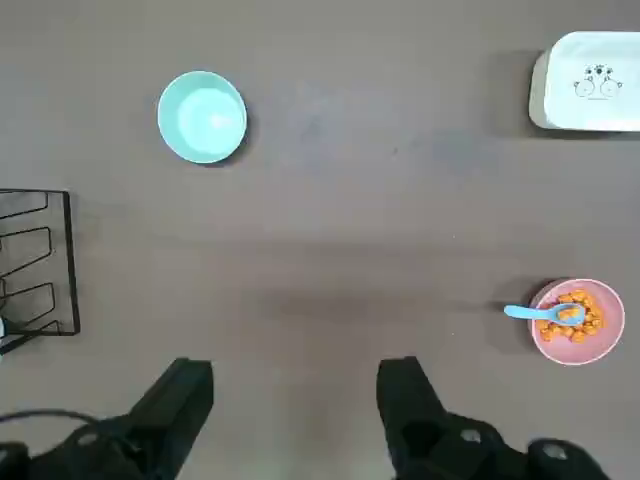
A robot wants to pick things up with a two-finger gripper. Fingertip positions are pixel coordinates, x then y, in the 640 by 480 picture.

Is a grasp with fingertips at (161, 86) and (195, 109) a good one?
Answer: Yes

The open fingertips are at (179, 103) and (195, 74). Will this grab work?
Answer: No

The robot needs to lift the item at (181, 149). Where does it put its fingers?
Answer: [[216, 96], [225, 72]]

